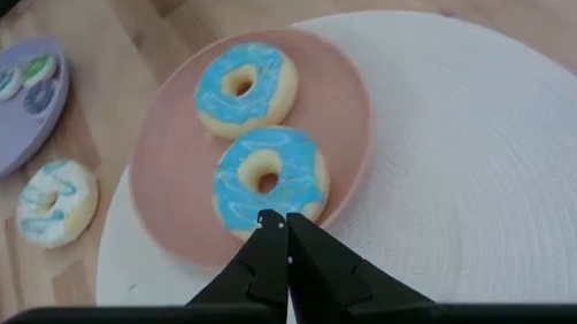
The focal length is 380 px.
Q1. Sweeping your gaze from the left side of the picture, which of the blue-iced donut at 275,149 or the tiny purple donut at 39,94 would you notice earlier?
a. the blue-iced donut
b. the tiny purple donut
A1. b

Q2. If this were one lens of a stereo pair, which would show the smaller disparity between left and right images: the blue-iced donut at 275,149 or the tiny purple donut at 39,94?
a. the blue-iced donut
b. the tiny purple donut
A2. b

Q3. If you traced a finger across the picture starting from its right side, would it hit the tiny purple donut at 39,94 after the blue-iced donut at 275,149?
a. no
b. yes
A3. b

